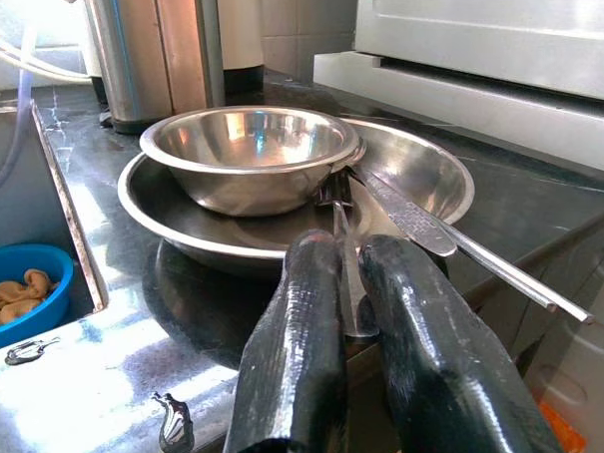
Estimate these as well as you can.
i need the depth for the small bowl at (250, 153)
25.0 centimetres from the camera.

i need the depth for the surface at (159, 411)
12.1 centimetres from the camera.

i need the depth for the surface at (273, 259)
14.1 centimetres from the camera.

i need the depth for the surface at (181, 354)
14.0 centimetres from the camera.

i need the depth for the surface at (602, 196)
25.9 centimetres from the camera.

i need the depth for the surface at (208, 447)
11.4 centimetres from the camera.

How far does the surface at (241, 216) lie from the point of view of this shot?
Its depth is about 21.3 centimetres.

